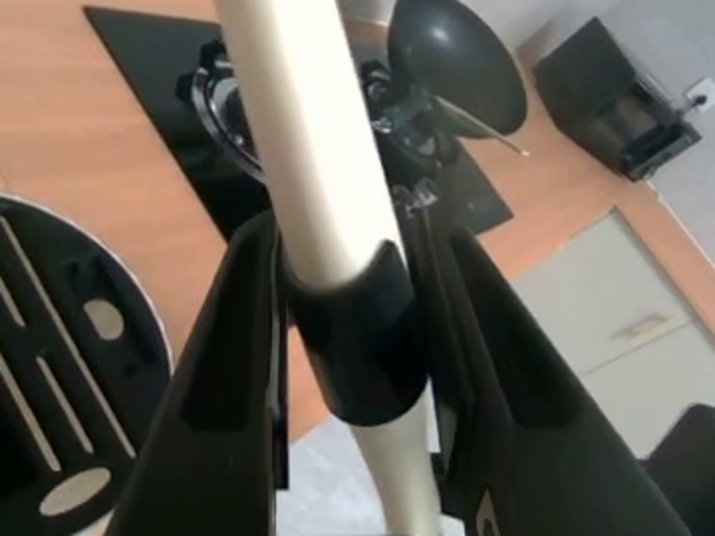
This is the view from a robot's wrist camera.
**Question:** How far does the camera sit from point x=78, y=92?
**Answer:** 0.628 meters

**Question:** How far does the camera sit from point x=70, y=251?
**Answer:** 0.261 meters

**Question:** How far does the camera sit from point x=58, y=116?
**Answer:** 0.590 meters

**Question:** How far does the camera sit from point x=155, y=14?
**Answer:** 0.768 meters

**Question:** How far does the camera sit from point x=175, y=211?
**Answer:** 0.641 meters

